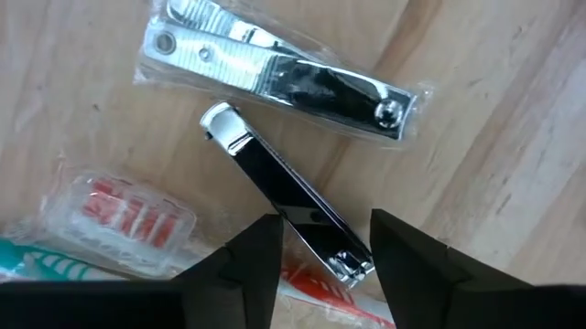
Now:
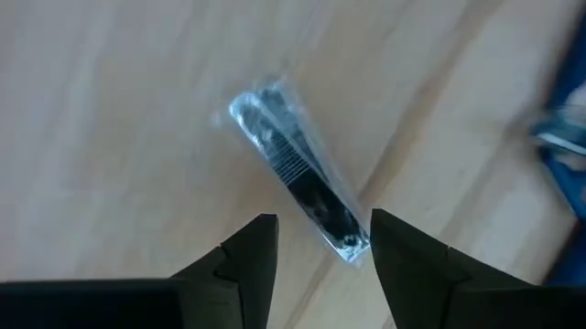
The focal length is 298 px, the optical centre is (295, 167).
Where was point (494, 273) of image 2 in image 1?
on the gripper
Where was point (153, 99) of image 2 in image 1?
out of view
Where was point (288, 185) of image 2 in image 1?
moved
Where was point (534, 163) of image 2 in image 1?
out of view
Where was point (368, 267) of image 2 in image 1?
[418, 146]
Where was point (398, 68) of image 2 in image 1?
out of view
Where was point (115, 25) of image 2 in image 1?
out of view
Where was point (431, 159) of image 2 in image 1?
out of view
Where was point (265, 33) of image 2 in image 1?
out of view
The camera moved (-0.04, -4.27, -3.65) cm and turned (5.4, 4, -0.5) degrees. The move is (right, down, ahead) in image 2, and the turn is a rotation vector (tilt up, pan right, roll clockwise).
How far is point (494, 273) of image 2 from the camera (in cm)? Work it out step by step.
Match in image 1: it moves with the camera, so can't triangulate
Depth ≈ 6.2 cm
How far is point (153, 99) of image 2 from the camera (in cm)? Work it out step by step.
Match in image 1: out of view, so can't triangulate
Depth ≈ 10.6 cm
